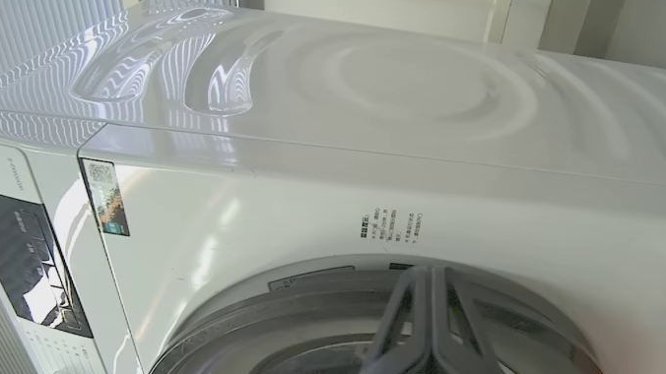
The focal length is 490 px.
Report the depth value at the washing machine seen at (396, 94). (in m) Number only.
0.58

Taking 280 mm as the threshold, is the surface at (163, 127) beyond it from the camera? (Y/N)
Y.

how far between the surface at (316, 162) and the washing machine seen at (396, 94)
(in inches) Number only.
7

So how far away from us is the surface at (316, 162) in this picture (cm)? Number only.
44

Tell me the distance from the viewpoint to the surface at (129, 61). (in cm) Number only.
61

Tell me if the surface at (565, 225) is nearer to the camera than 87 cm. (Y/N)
Y.

